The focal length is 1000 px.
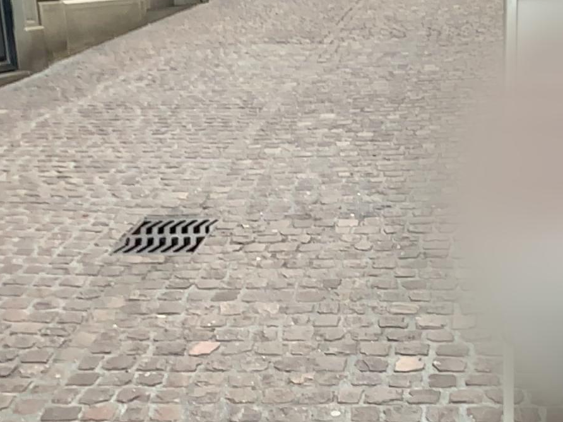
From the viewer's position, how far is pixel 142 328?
340 centimetres

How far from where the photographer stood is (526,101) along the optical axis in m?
2.47

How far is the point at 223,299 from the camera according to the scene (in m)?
3.59

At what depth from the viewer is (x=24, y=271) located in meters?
3.98

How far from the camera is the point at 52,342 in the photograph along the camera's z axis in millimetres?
3341

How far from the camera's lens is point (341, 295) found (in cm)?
355

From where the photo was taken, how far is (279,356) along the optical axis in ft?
10.2

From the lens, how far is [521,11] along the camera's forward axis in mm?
2485

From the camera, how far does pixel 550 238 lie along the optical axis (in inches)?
96.8
